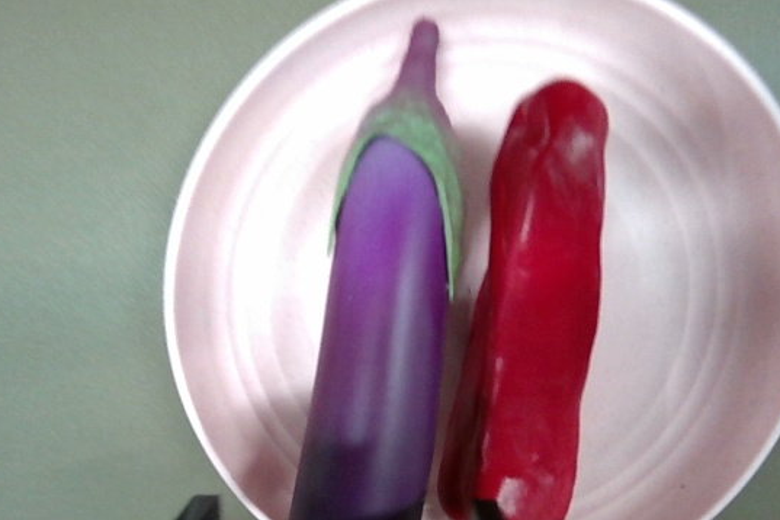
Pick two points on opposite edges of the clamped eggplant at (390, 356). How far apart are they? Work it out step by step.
Real size ≈ 3.3 cm
Edges: (321, 343), (440, 366)
Size in pixels = √((440 − 321)² + (366 − 343)²) = 121 px
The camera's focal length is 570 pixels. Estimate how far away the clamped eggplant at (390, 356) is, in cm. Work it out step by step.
Depth = focal length × real size ÷ size in pixels = 570 × 3.3 ÷ 121 = 15.5 cm
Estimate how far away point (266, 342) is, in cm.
19.4
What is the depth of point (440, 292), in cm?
15.0
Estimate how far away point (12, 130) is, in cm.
18.9
